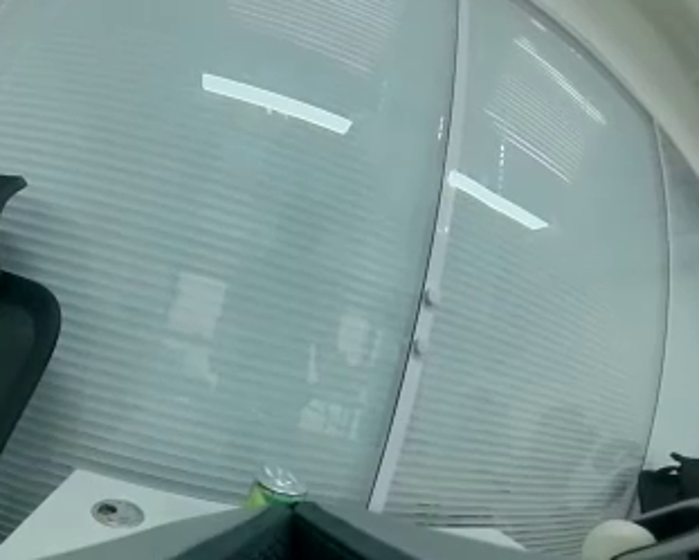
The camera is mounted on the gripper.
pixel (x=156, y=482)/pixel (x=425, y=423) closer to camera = pixel (x=156, y=482)
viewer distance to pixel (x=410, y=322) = 25.2 inches
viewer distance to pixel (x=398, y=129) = 27.8 inches
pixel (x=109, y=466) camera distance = 16.2 inches
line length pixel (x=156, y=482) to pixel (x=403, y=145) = 31.1 inches
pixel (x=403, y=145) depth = 27.6 inches
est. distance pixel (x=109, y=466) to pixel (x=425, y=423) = 23.0 inches
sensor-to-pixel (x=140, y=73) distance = 21.1 inches
